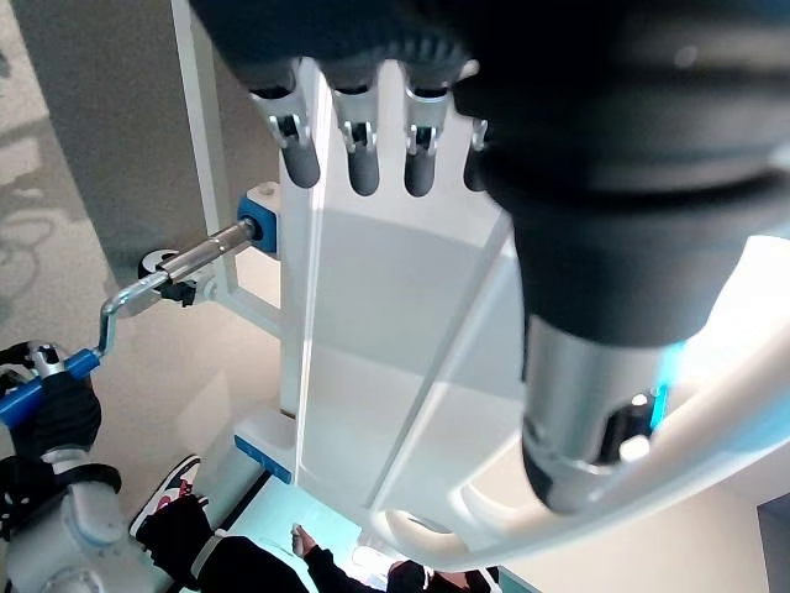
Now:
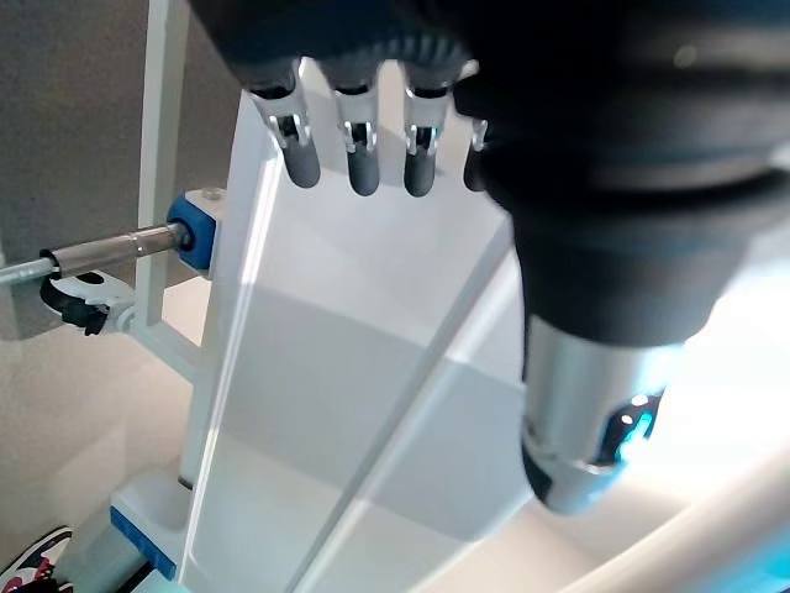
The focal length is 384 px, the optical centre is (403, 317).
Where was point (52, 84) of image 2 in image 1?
[104, 95]
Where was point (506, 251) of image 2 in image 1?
[501, 235]
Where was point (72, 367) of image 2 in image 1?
[174, 332]
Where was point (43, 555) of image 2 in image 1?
[182, 477]
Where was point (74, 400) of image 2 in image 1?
[181, 358]
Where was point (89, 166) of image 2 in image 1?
[149, 161]
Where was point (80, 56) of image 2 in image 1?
[120, 62]
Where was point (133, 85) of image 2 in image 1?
[168, 77]
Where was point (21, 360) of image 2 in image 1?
[136, 332]
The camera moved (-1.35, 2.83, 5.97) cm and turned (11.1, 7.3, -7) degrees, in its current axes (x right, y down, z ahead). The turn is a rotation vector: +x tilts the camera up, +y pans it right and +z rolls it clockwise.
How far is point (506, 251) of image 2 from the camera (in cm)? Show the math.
Same point in image 1: (501, 235)
Lens distortion: small
Corrected for the turn = (501, 235) rotated by (-11.1, -7.3, 7) degrees = (453, 321)
Disparity in y = 321 − 251 = 70 px
Pixels from centre = 321 − 317 = 4 px
Depth = (focal length × move down − pixels from centre × move ahead) / disparity = (384 × 2.83 − 4 × 5.97) / 70 = (1086.72 − 23.88) / 70 = 1062.84 / 70 = 15.2 cm
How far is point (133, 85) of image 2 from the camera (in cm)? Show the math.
Same point in image 1: (168, 77)
Lens distortion: small
Corrected for the turn = (168, 77) rotated by (-11.1, -7.3, 7) degrees = (152, 128)
Disparity in y = 128 − 85 = 43 px
Pixels from centre = 128 − 317 = -189 px
Depth = (focal length × move down − pixels from centre × move ahead) / disparity = (384 × 2.83 − (-189) × 5.97) / 43 = (1086.72 − (-1128.33)) / 43 = 2215.05 / 43 = 51.5 cm
